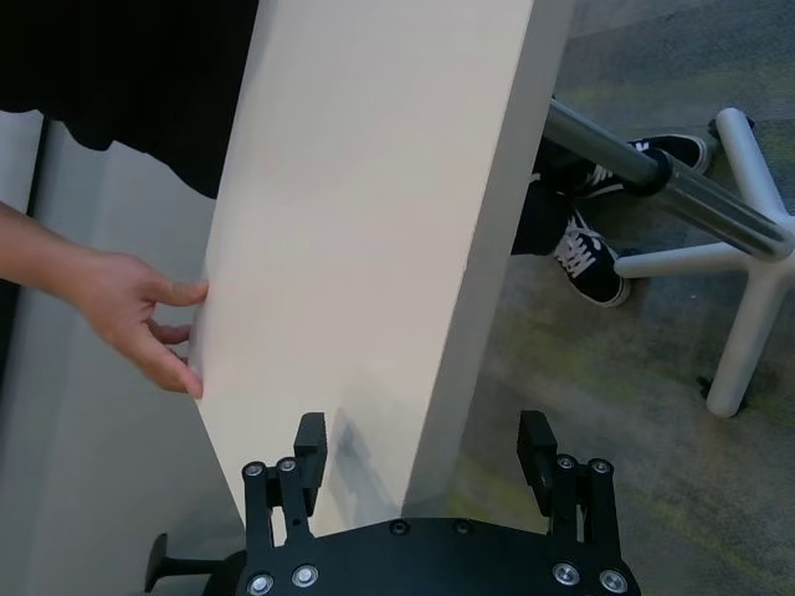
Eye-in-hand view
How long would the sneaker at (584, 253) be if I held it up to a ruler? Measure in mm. ~174 mm
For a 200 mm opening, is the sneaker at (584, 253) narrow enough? yes
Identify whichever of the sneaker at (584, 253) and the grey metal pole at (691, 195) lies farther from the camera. the sneaker
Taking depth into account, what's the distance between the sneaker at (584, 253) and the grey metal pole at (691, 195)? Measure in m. ~0.451 m
